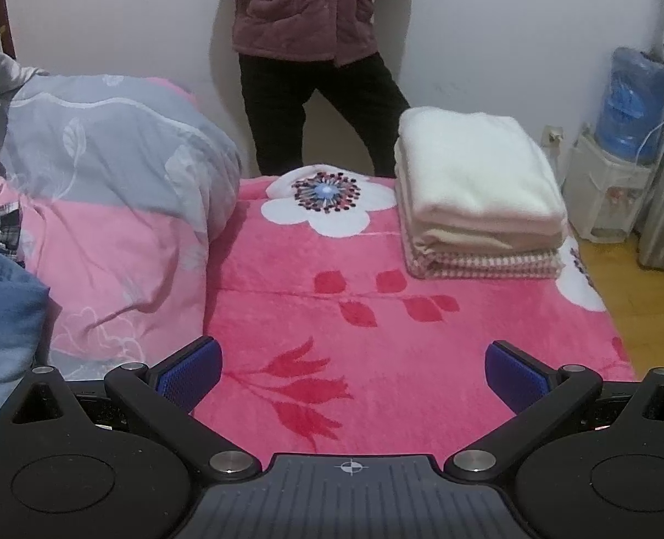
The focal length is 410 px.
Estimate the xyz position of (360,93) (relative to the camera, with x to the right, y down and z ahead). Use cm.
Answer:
(7.4, -47.3, 102.9)

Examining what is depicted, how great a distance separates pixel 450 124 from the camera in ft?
1.870

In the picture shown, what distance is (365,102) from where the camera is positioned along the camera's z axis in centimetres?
105.0

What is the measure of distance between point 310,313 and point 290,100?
703 mm

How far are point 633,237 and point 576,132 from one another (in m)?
0.513

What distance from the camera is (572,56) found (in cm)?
111.9

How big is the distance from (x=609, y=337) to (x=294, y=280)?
0.450 meters

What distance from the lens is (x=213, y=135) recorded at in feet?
1.792

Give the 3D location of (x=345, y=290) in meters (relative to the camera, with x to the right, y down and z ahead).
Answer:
(0.019, 0.028, 0.559)

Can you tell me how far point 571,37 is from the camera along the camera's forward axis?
1.069 meters

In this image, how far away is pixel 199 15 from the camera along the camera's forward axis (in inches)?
43.75

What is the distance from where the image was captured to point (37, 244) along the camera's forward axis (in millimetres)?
350

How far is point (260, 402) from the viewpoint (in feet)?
1.425

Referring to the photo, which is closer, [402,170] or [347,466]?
[347,466]

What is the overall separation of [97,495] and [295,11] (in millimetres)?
971

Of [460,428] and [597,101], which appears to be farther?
[597,101]

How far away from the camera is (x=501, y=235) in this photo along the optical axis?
0.511m

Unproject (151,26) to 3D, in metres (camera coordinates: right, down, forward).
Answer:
(-0.637, -0.820, 1.130)

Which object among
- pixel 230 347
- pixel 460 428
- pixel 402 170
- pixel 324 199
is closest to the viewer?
pixel 460 428

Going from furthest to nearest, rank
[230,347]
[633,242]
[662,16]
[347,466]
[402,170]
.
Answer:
[633,242] → [662,16] → [402,170] → [230,347] → [347,466]

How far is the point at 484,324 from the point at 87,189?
517 mm

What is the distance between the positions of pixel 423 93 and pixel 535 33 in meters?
0.463

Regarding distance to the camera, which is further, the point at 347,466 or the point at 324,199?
the point at 324,199
